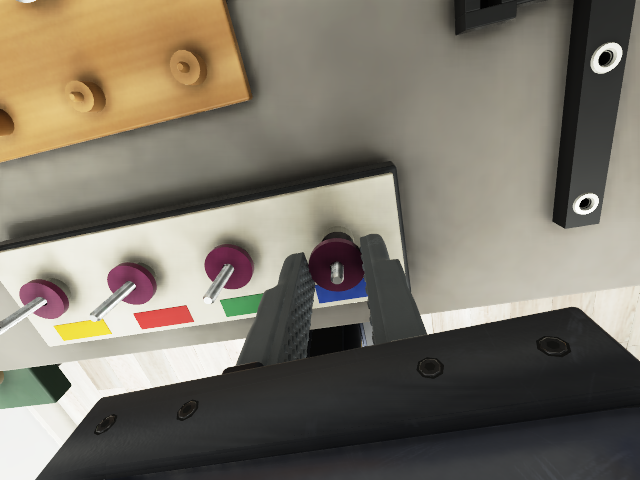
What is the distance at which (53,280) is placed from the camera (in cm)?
20.2

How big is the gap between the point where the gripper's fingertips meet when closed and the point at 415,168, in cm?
7.6

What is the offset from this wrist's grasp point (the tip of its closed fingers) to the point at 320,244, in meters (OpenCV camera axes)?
(-0.008, -0.009, -0.007)

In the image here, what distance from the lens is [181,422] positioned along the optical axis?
0.206 ft

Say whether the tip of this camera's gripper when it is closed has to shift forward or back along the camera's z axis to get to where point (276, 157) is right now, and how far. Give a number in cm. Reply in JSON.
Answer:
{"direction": "forward", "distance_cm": 2.9}

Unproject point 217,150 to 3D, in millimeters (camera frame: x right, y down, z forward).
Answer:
(-61, -53, 184)

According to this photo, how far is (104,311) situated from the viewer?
0.537 feet

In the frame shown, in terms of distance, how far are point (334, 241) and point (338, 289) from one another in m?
0.03

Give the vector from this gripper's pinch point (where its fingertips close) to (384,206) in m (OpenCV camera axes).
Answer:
(0.027, -0.029, 0.014)

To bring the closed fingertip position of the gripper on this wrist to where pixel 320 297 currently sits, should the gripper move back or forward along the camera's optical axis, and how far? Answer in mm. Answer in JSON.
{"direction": "forward", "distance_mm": 41}

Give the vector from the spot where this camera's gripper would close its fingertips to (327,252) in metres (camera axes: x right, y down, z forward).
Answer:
(-0.005, -0.005, -0.008)

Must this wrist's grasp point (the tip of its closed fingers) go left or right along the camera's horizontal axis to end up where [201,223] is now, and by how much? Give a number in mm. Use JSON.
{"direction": "left", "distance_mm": 78}

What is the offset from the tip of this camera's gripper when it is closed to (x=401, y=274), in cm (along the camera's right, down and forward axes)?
(2.0, 0.1, -4.7)

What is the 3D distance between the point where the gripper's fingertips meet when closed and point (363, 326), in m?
0.77

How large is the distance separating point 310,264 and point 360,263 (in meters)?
0.02

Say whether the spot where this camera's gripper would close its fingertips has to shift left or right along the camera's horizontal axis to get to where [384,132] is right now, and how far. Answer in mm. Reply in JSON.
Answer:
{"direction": "right", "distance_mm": 28}

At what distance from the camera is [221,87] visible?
16.3 centimetres

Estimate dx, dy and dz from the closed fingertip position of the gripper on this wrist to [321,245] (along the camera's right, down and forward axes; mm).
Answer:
(-8, -8, -9)

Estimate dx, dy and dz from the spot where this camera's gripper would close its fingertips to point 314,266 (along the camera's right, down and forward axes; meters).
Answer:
(-0.011, 0.002, -0.004)

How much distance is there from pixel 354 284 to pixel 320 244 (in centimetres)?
2.7
